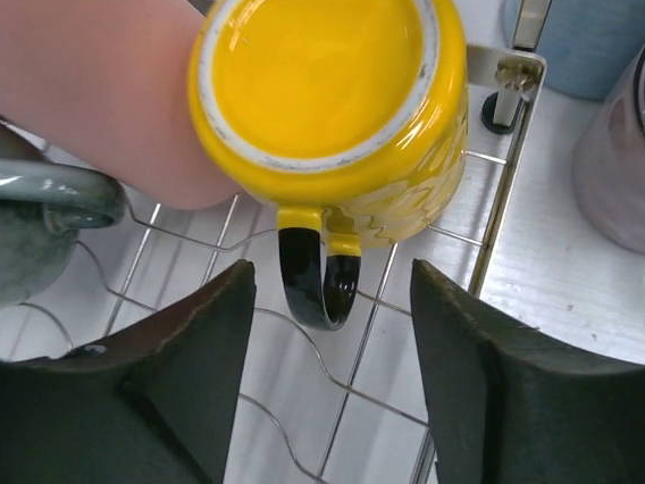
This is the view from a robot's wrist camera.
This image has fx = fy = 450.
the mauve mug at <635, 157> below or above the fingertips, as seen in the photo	Above.
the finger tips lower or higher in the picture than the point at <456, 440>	Higher.
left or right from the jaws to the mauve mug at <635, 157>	Right.
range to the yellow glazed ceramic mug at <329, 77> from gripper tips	2.5 inches.
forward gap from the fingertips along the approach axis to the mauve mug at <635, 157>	1.4 inches.
